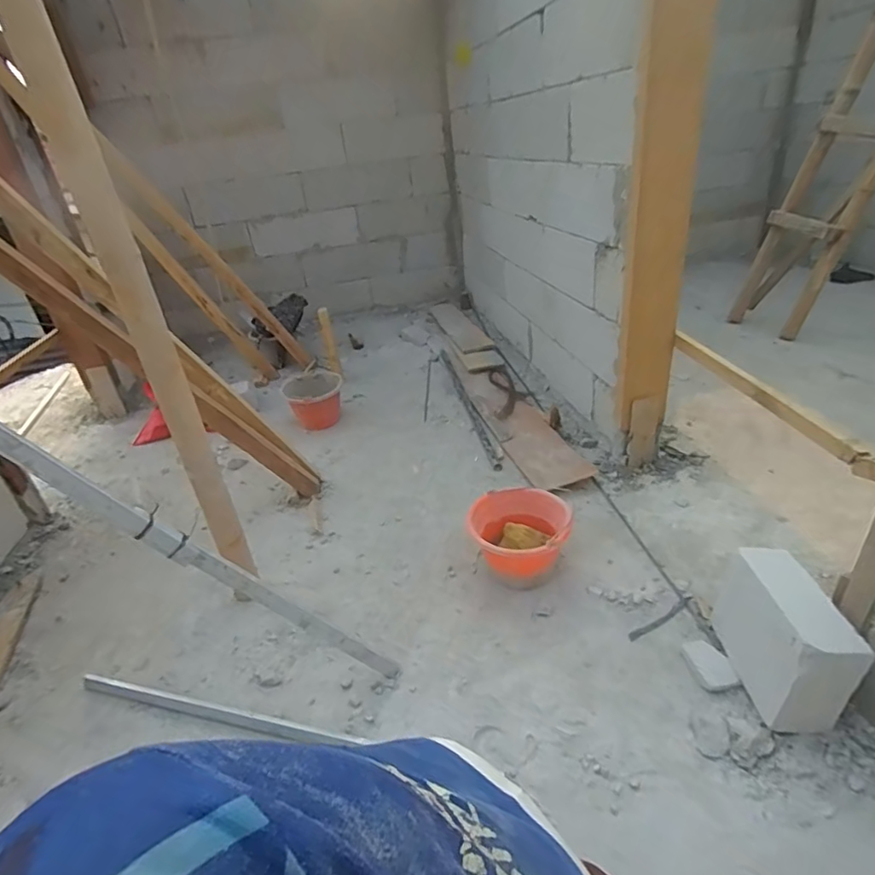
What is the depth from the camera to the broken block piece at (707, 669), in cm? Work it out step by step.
Edges: (695, 640), (722, 691)
Physical size across the line of sight ≈ 11.0 cm
Size in the image = √((722 − 695)² + (691 − 640)²) = 58 px
Focal length ≈ 530 px
Distance from the camera = focal length × physical size ÷ size in the image = 530 × 11.0 ÷ 58 = 100.5 cm
